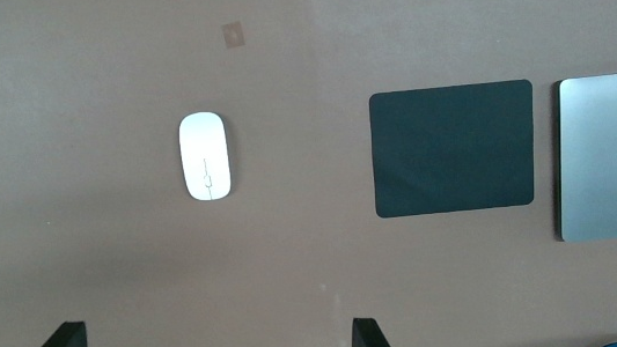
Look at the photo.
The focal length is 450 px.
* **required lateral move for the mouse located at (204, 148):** Left
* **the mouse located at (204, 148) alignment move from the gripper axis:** 0.048 metres to the left / 0.040 metres up
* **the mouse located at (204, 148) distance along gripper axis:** 0.403 metres
